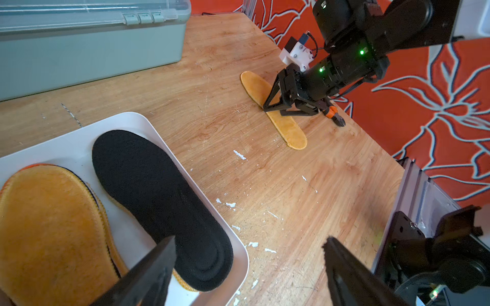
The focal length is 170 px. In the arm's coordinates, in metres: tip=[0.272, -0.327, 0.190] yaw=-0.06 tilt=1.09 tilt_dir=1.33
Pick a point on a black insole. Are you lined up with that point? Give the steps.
Black insole: pixel (140, 176)
Going straight down, the gripper lands at: (209, 259)
Gap right in the image: about -0.100 m
Gap up in the image: about 0.085 m
Image right, in the arm's axes = (cos(yaw), sin(yaw)) = (cos(-0.06), sin(-0.06)) = (0.998, -0.060)
Image up, in the arm's axes = (-sin(yaw), cos(yaw)) = (0.060, 0.998)
Move = gap right * image right + gap up * image up = -0.100 * (0.998, -0.060) + 0.085 * (0.060, 0.998) = (-0.095, 0.091) m
Target = tip + move = (0.272, -0.327) + (-0.095, 0.091) = (0.177, -0.236) m
Length of the move = sqrt((-0.095)^2 + 0.091^2) = 0.132 m
Lined up (within 0.02 m)? 0.132 >= 0.02, so no
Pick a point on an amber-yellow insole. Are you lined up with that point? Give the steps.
Amber-yellow insole: pixel (257, 87)
Going straight down, the gripper lands at: (209, 259)
Gap right in the image: about 0.080 m
Gap up in the image: about 0.347 m
Image right, in the arm's axes = (cos(yaw), sin(yaw)) = (cos(-0.06), sin(-0.06)) = (0.998, -0.060)
Image up, in the arm's axes = (-sin(yaw), cos(yaw)) = (0.060, 0.998)
Move = gap right * image right + gap up * image up = 0.080 * (0.998, -0.060) + 0.347 * (0.060, 0.998) = (0.101, 0.342) m
Target = tip + move = (0.272, -0.327) + (0.101, 0.342) = (0.373, 0.015) m
Length of the move = sqrt(0.101^2 + 0.342^2) = 0.357 m
Lined up (within 0.02 m)? 0.357 >= 0.02, so no
